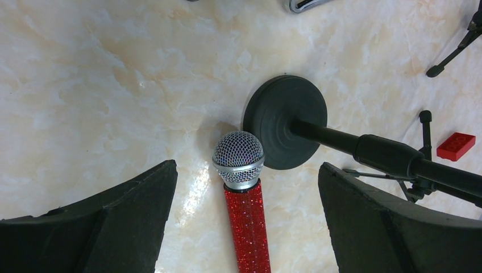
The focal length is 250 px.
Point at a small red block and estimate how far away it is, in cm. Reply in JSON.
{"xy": [459, 143], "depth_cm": 45.5}
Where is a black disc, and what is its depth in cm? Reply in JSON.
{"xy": [286, 99], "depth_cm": 26.4}
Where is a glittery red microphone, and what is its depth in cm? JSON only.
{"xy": [238, 157], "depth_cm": 22.1}
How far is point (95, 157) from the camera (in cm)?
21.0
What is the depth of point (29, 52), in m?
0.175
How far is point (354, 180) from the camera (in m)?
0.112
